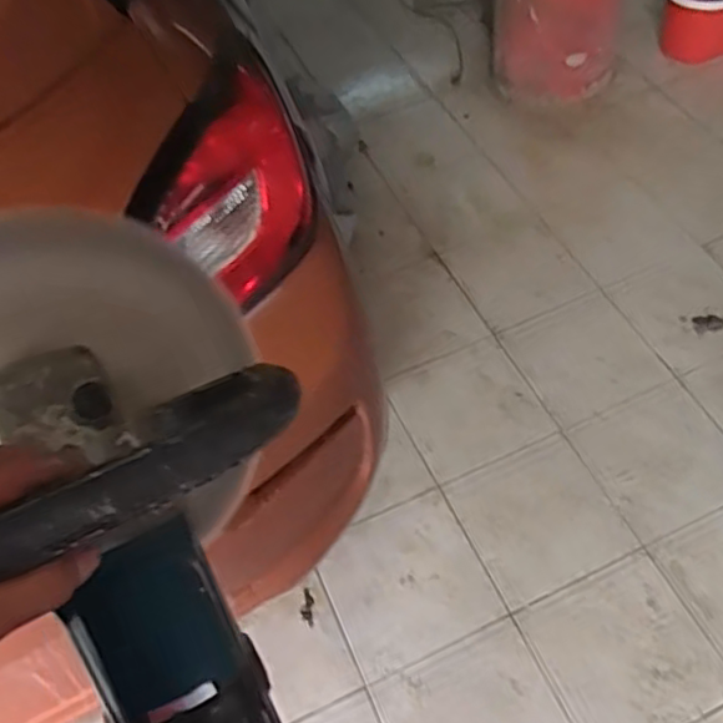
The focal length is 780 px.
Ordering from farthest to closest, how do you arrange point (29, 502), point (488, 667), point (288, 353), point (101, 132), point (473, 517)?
1. point (473, 517)
2. point (488, 667)
3. point (288, 353)
4. point (101, 132)
5. point (29, 502)

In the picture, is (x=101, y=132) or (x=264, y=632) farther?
(x=264, y=632)

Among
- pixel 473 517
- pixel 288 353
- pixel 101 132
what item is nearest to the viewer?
pixel 101 132

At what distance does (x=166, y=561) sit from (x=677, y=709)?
4.152 ft

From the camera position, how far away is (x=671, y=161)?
2.245 meters

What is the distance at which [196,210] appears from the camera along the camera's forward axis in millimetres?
816

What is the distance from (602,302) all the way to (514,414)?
16.56 inches

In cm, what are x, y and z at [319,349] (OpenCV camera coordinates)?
(-5.0, -1.4, 94.8)

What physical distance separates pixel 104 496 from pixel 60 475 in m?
0.025

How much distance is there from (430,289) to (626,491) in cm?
72.1

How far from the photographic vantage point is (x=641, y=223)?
83.02 inches

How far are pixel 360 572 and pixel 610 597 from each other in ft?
1.606

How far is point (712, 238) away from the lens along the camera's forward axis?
81.26 inches

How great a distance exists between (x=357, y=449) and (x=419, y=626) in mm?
564

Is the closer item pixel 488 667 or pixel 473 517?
pixel 488 667

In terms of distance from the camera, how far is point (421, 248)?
2.091 metres

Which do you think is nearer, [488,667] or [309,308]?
[309,308]

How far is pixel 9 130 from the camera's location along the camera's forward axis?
69.2 cm

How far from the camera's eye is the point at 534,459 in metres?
1.694

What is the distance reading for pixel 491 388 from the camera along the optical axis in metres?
1.825

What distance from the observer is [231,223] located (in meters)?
0.822

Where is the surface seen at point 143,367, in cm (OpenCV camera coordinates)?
(-14.1, 0.4, 51.0)

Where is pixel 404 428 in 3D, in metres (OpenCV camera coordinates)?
(0.101, 0.153, 1.764)
